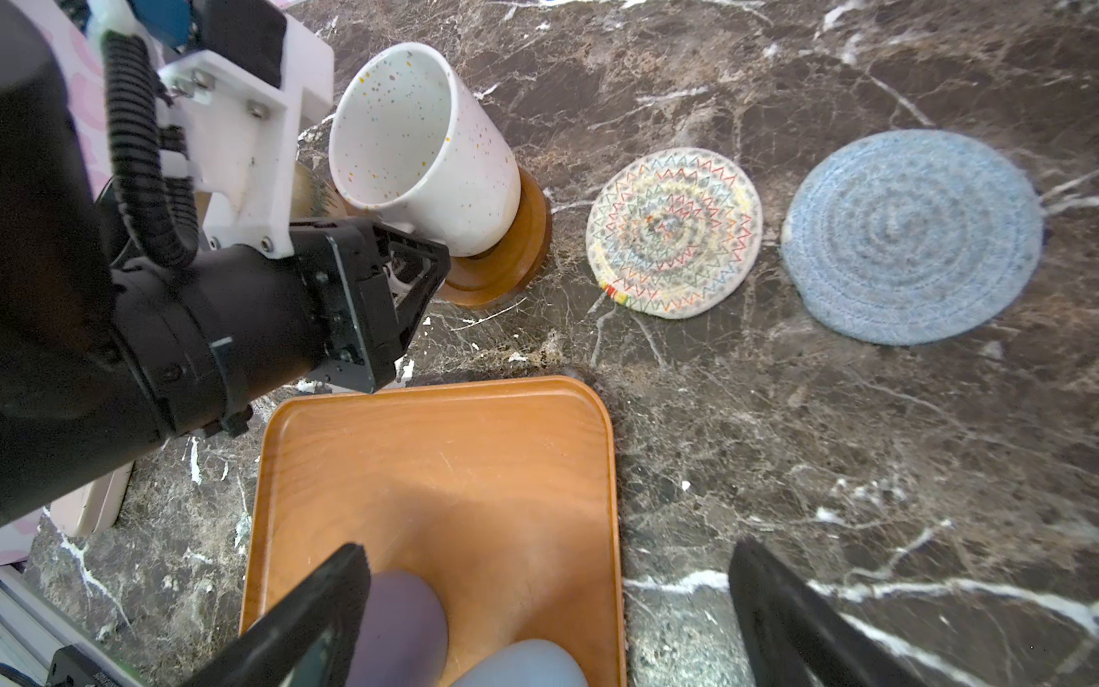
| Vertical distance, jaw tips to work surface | 0.15 meters |
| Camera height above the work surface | 0.24 meters |
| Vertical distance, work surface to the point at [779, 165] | 0.00 meters |
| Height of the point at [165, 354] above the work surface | 0.18 meters |
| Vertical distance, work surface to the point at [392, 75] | 0.10 meters |
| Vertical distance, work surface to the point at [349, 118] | 0.10 meters |
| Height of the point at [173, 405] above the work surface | 0.17 meters |
